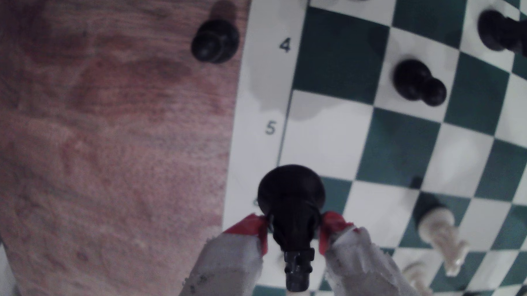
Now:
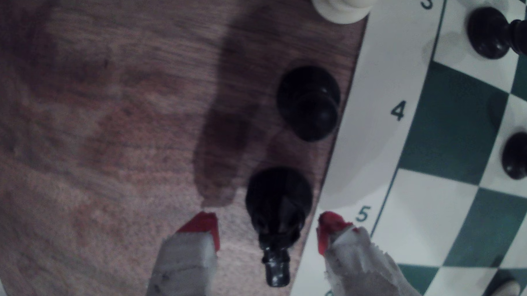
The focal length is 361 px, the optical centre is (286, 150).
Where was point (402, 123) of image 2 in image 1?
[290, 54]
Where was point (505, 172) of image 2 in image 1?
[399, 94]
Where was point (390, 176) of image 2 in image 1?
[287, 96]
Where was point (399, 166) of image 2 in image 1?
[293, 88]
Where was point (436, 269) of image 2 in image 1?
[349, 183]
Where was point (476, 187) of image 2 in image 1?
[371, 107]
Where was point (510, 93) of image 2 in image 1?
[391, 27]
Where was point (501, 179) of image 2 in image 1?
[397, 100]
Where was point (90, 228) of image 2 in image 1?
[74, 158]
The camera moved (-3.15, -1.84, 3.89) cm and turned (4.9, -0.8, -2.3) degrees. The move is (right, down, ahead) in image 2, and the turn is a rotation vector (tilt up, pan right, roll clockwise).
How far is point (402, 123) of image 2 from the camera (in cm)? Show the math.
Match in image 1: (290, 54)
Lens distortion: too large to triangulate
Depth ≈ 10.8 cm
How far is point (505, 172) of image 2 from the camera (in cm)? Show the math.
Match in image 1: (399, 94)
Lens distortion: too large to triangulate
Depth ≈ 11.3 cm
